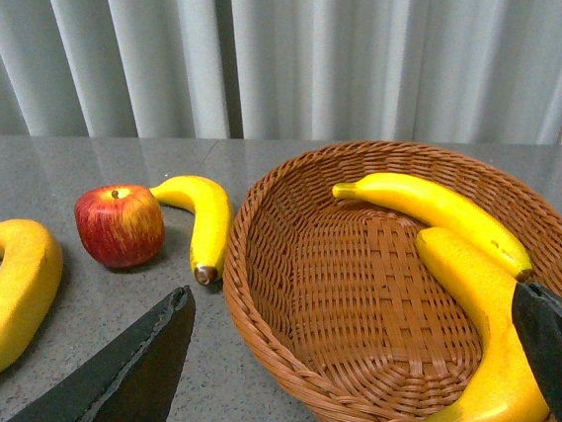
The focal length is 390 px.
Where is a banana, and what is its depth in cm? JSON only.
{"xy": [27, 280], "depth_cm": 29.3}
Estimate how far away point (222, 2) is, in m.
0.559
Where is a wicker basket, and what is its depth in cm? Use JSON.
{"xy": [336, 305], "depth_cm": 30.0}
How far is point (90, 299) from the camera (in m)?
0.322
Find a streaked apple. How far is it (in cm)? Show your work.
Location: (119, 218)
Opposite edges: (112, 185), (128, 266)
Size in pixels = sqrt((128 - 112)^2 + (266 - 185)^2) = 83 px
True size: about 7.3 cm
Depth = focal length * true size / size in pixels = 390 * 7.3 / 83 = 34.3 cm
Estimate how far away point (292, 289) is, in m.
0.313
